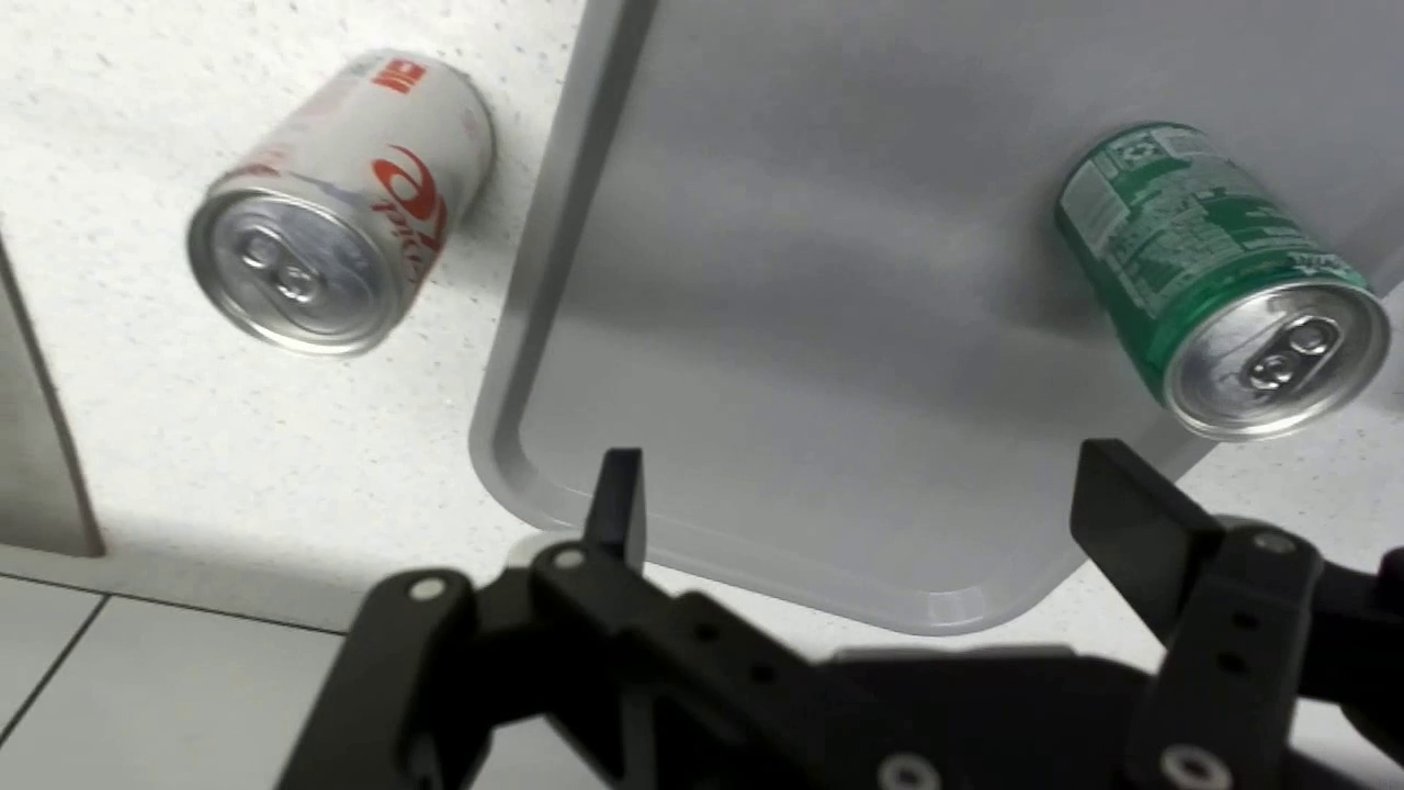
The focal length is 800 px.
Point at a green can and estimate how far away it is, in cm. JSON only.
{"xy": [1208, 252], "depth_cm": 21.4}
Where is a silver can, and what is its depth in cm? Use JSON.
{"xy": [350, 199], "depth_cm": 20.4}
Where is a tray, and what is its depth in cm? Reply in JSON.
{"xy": [813, 284], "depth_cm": 32.3}
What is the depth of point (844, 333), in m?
0.34
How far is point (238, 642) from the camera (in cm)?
48.3
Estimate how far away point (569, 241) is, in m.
0.31
